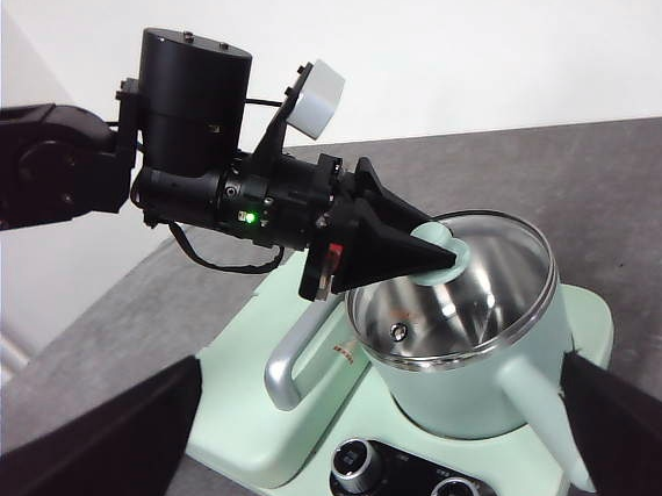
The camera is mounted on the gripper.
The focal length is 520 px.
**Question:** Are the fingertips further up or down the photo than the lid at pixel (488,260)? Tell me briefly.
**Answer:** In the photo, the fingertips appear further down.

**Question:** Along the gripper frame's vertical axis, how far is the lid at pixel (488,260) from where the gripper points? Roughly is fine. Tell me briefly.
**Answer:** Move 73mm down.

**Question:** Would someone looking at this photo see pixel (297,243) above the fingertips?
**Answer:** Yes.

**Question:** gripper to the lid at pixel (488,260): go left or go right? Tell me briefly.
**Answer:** Right, that's it.

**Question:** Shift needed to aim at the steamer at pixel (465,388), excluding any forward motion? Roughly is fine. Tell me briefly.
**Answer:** Slide 55mm right and 140mm down.

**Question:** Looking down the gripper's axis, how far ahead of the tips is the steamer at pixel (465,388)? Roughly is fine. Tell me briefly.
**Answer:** Approx. 182mm.

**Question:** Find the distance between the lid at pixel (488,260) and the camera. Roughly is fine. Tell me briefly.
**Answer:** Roughly 375mm from the viewpoint.

